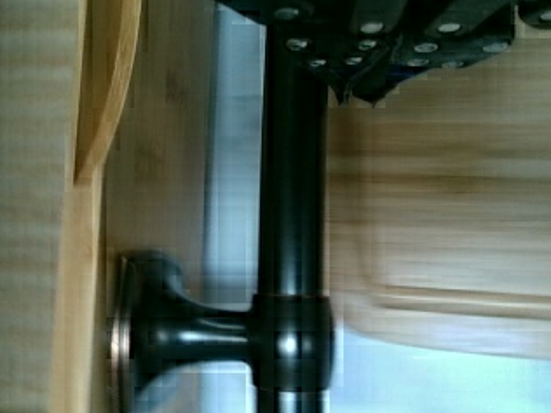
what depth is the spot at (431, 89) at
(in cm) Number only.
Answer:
23
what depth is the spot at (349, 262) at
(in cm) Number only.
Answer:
23
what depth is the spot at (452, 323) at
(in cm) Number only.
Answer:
22
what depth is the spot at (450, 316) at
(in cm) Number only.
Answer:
22
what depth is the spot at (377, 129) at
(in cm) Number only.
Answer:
23
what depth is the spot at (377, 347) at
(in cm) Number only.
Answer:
22
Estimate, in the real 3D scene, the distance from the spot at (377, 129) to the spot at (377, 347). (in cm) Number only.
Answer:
9
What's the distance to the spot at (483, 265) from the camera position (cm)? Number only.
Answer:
22
